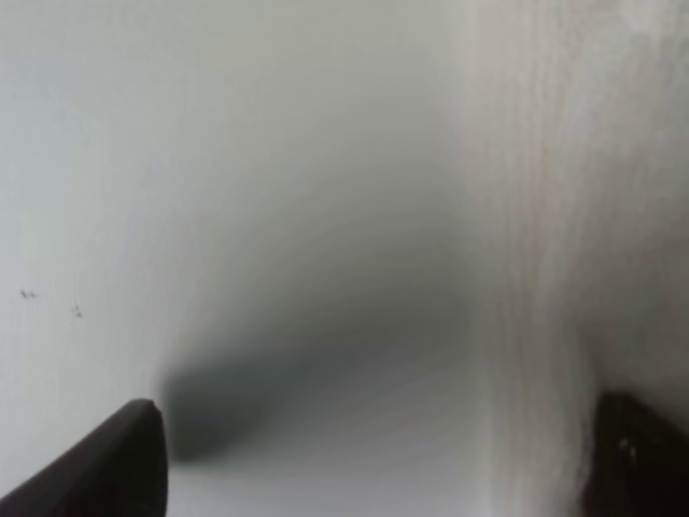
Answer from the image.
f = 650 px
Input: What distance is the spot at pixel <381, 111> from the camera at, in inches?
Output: Roughly 4.3 inches from the viewpoint.
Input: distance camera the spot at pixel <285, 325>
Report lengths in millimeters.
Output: 120 millimeters or so.
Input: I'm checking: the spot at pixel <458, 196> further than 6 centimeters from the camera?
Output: yep
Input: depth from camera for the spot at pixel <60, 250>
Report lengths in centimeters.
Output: Maybe 11.8 centimeters.
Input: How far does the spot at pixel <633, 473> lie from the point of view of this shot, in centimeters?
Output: Roughly 9.6 centimeters from the viewpoint.
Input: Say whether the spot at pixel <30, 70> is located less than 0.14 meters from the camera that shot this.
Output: yep
